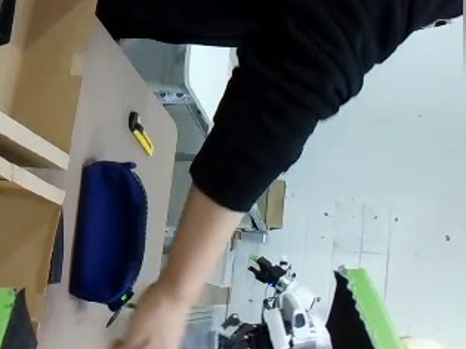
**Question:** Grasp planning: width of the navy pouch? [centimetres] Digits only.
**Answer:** 10

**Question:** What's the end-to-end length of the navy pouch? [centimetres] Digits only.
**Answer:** 21

